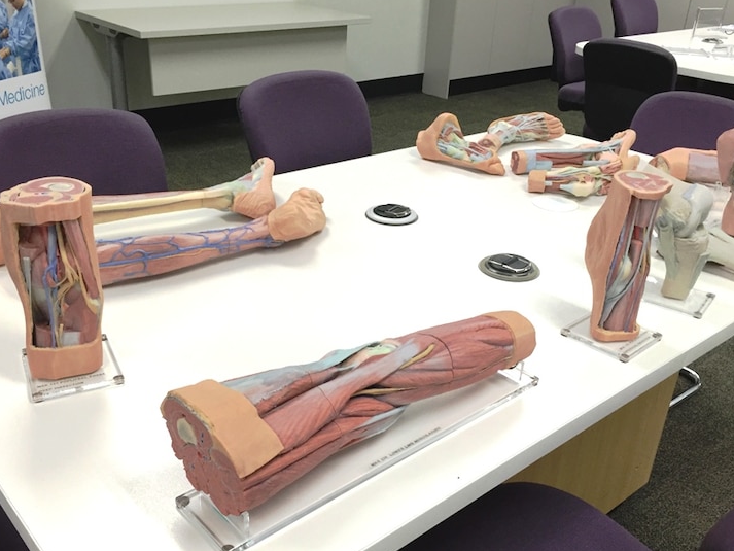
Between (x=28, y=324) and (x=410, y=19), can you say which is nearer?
(x=28, y=324)

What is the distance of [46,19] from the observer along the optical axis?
3.51 metres

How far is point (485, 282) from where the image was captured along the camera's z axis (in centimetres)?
122

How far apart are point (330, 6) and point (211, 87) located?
1.38 m

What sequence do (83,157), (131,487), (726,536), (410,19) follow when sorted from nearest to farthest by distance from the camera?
(131,487)
(726,536)
(83,157)
(410,19)

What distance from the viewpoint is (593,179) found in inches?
63.3

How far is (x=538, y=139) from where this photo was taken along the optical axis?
196 cm

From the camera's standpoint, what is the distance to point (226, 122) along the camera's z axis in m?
4.44

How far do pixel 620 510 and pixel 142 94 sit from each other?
3.36 metres

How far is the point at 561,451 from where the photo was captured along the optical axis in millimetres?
1419

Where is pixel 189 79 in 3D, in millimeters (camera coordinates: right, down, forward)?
(-883, -976, 3462)

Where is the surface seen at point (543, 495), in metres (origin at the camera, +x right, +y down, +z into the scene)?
(0.28, 0.35, 1.09)

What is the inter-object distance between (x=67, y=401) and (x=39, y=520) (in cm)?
20

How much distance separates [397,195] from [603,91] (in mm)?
1752

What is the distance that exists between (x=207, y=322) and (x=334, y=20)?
3.13 m

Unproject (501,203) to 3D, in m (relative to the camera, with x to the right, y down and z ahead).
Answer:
(0.30, -0.16, 1.56)

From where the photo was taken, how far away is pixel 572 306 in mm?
1162

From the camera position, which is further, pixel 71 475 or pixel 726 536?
pixel 726 536

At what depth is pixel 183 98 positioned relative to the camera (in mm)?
4196

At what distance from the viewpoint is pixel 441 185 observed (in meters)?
1.65

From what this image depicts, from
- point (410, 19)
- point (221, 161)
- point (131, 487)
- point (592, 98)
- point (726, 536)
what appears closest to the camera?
point (131, 487)

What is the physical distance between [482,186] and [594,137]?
1698 mm
